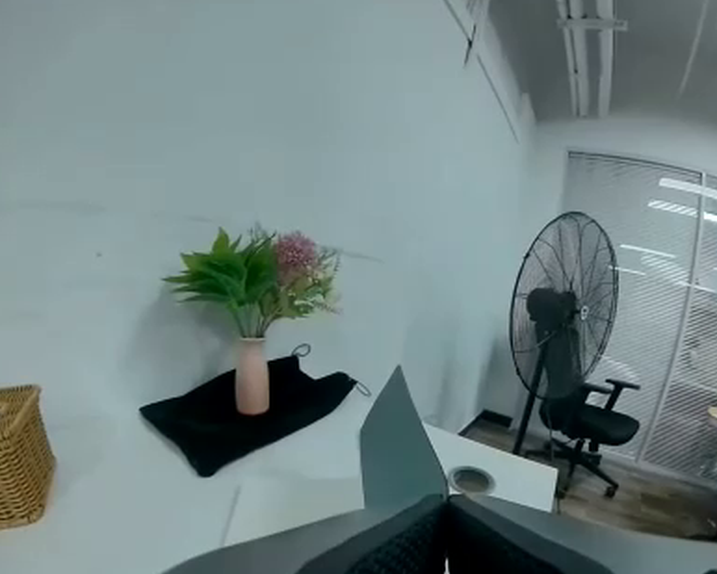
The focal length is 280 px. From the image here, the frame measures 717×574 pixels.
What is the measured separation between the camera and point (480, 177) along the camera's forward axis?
1.31 metres

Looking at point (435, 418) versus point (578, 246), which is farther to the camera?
point (435, 418)

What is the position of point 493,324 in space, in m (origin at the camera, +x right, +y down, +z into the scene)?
(0.931, 0.235, 1.801)

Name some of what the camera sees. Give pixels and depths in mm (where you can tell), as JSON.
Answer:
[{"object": "flower vase", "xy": [251, 374], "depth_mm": 453}, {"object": "white page", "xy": [294, 508], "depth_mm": 241}, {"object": "floor fan", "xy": [561, 326], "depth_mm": 908}, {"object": "grey cover", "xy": [398, 441]}]

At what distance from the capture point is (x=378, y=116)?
30.08 inches

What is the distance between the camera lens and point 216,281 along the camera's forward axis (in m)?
0.41

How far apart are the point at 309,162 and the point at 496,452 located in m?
0.68

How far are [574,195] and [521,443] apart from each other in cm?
189.0

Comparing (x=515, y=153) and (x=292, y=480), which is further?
(x=515, y=153)

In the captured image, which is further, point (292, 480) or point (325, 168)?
point (325, 168)

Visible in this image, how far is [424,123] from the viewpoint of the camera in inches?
36.10

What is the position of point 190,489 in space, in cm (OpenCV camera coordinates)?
(-20.3, 20.6, 25.5)

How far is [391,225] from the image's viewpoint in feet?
2.84

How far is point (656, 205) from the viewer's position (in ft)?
4.38

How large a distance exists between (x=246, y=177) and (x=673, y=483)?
270.8cm

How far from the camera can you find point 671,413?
1.02m

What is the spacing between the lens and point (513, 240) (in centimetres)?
186.4

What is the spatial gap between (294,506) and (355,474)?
91 millimetres
